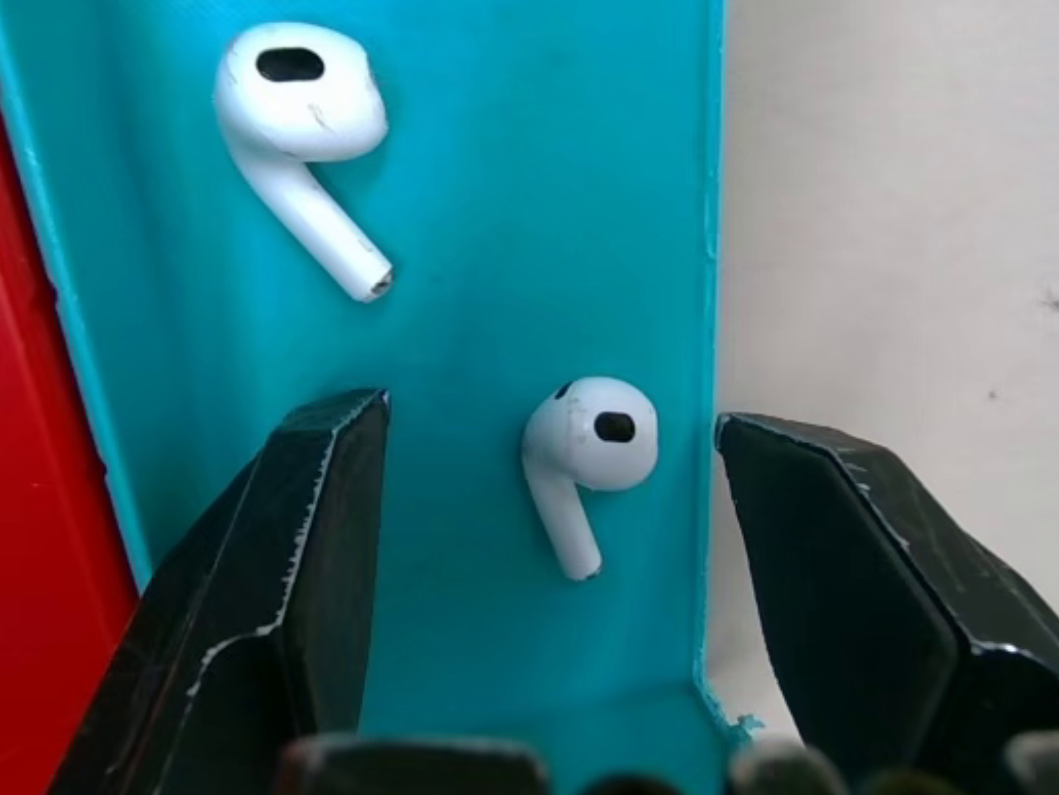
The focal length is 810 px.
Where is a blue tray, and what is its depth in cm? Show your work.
Position in the image: (537, 27)
Edges: (72, 354), (713, 340)
Span in the image = √((713 - 72)² + (354 - 340)²) = 641 px
True span ≈ 7.5 cm
Depth = focal length · true span / span in the image = 810 · 7.5 / 641 = 9.5 cm
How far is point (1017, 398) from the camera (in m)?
0.13
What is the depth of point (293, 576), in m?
0.06
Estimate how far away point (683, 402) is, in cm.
10.9
